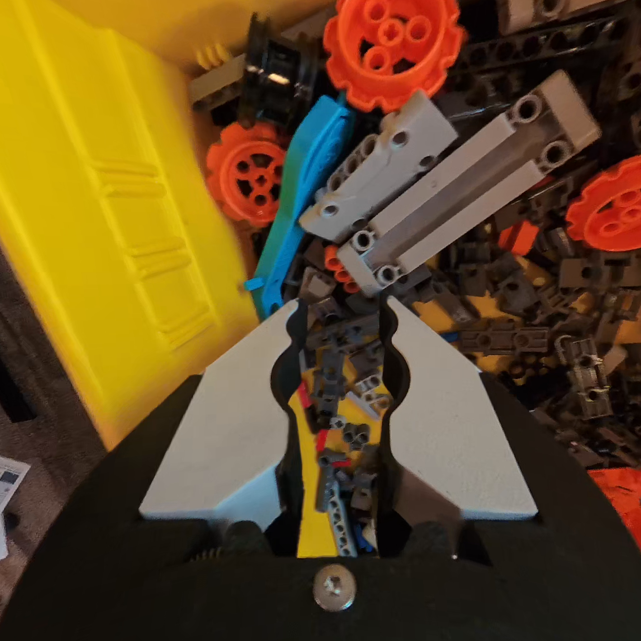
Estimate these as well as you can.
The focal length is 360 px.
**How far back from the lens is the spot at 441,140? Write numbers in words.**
one hundred fifteen millimetres

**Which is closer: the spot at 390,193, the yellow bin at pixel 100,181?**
the yellow bin at pixel 100,181

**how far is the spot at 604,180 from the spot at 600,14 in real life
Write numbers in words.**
forty-eight millimetres

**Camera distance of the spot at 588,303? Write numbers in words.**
one hundred fifty-five millimetres

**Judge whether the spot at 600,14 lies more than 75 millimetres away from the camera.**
yes

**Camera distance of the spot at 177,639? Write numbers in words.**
forty-five millimetres

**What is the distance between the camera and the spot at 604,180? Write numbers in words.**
one hundred nineteen millimetres

